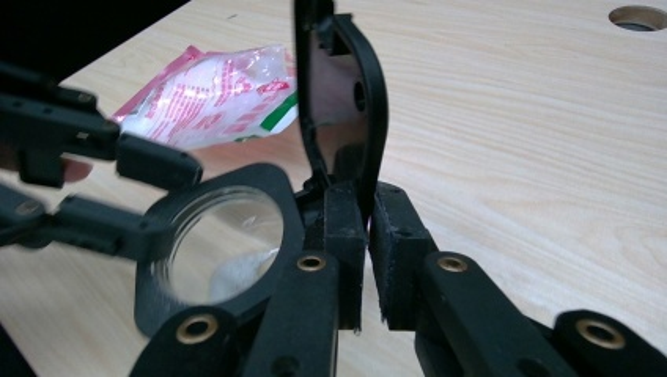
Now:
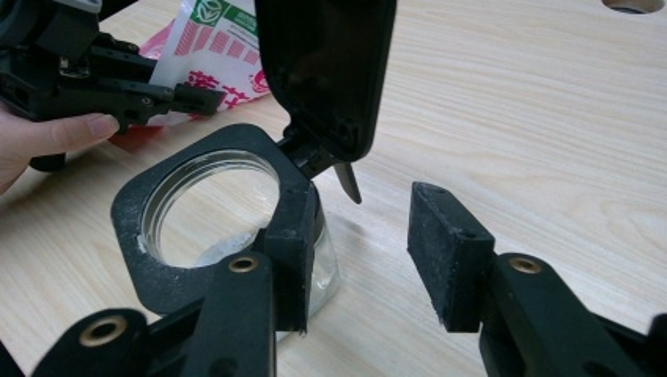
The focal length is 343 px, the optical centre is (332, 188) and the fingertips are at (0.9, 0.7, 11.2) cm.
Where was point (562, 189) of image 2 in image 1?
[575, 214]
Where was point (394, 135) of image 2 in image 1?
[406, 160]
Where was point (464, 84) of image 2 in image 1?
[475, 106]
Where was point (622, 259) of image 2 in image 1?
[637, 287]
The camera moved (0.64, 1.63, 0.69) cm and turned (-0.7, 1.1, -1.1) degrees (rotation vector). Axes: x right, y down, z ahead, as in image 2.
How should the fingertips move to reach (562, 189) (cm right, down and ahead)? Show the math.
In image 1: (575, 214)
Lens distortion: small
Without the rotation = (575, 214) rotated by (0.7, -1.1, 1.1) degrees = (565, 214)
Disparity in y = 214 - 189 = 25 px
Pixels from centre = 214 - 188 = 26 px
Depth = (focal length * move down - pixels from centre * move ahead) / disparity = (343 * 1.63 - 26 * 0.69) / 25 = (559.09 - 17.94) / 25 = 541.15 / 25 = 21.6 cm
Right of the camera = (x - centre x) * depth / focal length = (562 - 332) * 21.6 / 343 = 14.5 cm
Down from the camera = (y - centre y) * depth / focal length = (189 - 188) * 21.6 / 343 = 0.1 cm
From the fingertips = (right, down, depth) - fingertips = (14.5, 0.1, 21.6) - (0.9, 0.7, 11.2) = (13.6, -0.6, 10.4) cm
Would the fingertips close on that exact spot? no
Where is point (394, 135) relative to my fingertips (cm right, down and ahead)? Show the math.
In image 1: (406, 160)
Lens distortion: small
Without the rotation = (406, 160) rotated by (0.7, -1.1, 1.1) degrees = (400, 157)
Disparity in y = 157 - 135 = 22 px
Pixels from centre = 157 - 188 = -31 px
Depth = (focal length * move down - pixels from centre * move ahead) / disparity = (343 * 1.63 - (-31) * 0.69) / 22 = (559.09 - (-21.39)) / 22 = 580.48 / 22 = 26.4 cm
Right of the camera = (x - centre x) * depth / focal length = (394 - 332) * 26.4 / 343 = 4.8 cm
Down from the camera = (y - centre y) * depth / focal length = (135 - 188) * 26.4 / 343 = -4.1 cm
From the fingertips = (right, down, depth) - fingertips = (4.8, -4.1, 26.4) - (0.9, 0.7, 11.2) = (3.9, -4.8, 15.2) cm
Would the fingertips close on that exact spot? no
